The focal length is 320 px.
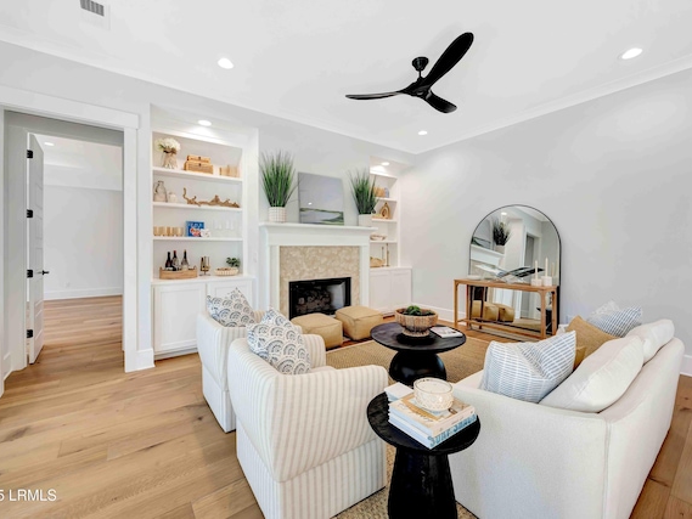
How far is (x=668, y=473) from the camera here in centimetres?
170

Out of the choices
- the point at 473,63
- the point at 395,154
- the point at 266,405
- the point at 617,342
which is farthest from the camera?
the point at 395,154

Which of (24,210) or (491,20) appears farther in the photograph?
(24,210)

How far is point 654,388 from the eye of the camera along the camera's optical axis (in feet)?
4.37

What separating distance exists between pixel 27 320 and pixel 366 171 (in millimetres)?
4385

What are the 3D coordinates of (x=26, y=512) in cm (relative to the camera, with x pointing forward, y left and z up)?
(147, 147, -117)

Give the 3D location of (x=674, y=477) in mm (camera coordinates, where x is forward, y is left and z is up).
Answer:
(1671, -1762, -1167)

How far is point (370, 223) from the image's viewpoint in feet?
16.1

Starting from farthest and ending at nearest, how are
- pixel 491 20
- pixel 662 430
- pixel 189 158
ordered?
pixel 189 158 > pixel 491 20 > pixel 662 430

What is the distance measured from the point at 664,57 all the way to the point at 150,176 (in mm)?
4955

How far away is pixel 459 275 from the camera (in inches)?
193

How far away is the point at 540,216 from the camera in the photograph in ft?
13.2

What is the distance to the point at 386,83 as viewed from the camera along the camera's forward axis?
10.8 ft

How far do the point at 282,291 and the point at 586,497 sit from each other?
3.51m

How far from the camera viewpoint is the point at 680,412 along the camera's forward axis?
232cm

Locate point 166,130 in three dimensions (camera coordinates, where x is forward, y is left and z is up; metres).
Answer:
(3.57, 2.03, 1.45)

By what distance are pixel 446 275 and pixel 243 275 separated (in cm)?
313

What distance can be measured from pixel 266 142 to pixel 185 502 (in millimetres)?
3618

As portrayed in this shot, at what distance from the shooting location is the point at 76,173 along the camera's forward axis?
6.80m

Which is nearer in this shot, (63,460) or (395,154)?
(63,460)

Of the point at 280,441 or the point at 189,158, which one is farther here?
the point at 189,158

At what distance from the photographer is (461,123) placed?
14.4 ft

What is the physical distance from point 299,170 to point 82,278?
237 inches
